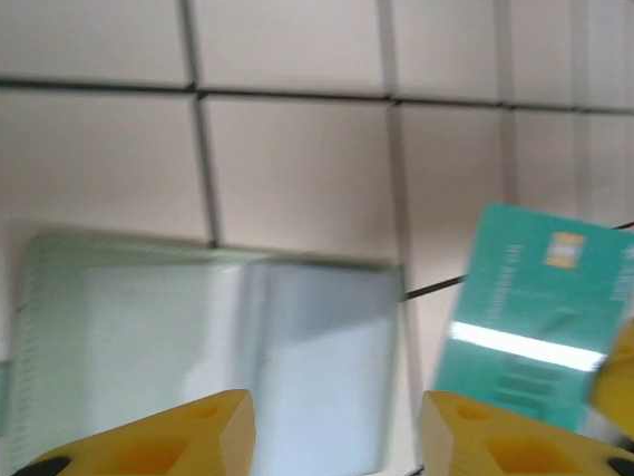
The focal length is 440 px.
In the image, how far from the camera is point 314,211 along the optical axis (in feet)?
0.637

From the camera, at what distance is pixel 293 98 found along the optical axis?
186 millimetres

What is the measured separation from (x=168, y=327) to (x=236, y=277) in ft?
0.101

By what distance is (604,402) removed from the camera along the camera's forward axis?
0.137m

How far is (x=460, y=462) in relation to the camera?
0.066 m

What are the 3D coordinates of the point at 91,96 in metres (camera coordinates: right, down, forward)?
(-0.072, -0.045, 0.144)

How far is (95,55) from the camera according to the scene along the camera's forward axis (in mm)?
144

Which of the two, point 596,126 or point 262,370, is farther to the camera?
point 596,126

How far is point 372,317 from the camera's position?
20.8 cm

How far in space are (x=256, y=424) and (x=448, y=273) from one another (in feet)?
0.437

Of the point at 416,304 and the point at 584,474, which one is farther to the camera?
the point at 416,304

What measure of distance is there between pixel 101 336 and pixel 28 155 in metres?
0.060

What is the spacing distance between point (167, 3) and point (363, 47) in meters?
0.090

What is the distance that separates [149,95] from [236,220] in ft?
0.175

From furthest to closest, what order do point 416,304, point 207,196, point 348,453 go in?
point 416,304
point 348,453
point 207,196

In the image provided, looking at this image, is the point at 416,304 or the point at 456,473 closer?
the point at 456,473

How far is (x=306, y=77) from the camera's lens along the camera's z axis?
190 mm

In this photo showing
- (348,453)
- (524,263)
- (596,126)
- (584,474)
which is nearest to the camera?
(584,474)

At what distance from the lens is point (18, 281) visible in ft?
0.439

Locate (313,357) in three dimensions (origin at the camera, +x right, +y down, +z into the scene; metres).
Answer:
(-0.001, 0.051, 0.188)

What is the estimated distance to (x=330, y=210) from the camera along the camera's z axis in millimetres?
199

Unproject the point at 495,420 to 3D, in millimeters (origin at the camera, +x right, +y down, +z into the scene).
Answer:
(31, 32, 74)

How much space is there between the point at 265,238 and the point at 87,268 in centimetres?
6.6
